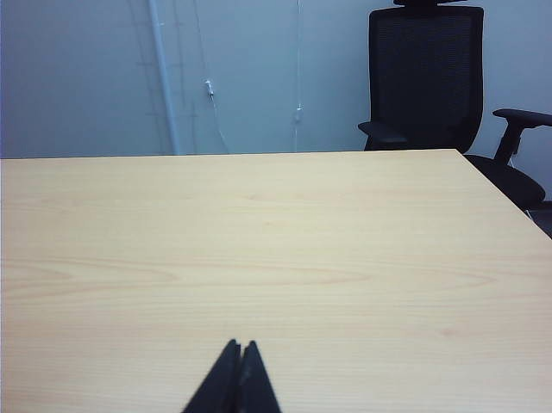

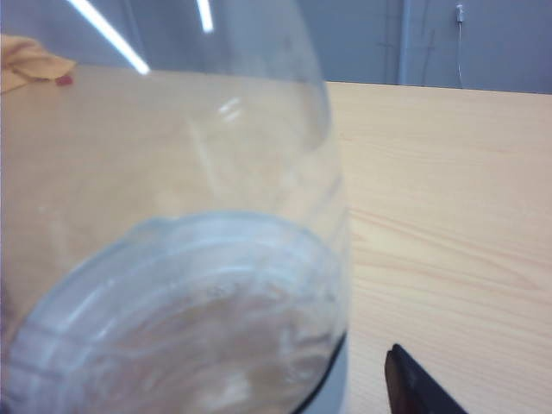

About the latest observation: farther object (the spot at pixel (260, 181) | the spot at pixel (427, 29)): The spot at pixel (427, 29).
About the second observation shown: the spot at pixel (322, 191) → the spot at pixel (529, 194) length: 0.17m.
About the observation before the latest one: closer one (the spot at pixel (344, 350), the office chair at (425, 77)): The spot at pixel (344, 350).
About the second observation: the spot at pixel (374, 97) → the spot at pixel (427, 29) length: 1.24m.
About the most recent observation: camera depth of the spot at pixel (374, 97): 0.56m.
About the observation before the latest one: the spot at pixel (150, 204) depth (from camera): 0.55m.
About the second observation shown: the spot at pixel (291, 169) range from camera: 0.38m.
